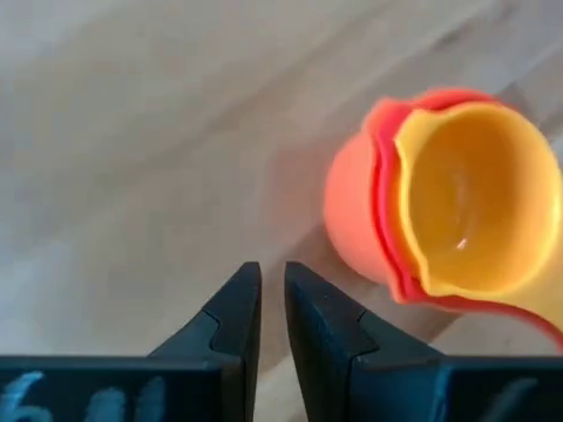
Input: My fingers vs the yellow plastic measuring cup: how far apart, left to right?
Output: 10 cm to the right
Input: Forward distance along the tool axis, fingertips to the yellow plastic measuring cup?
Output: about 5 cm
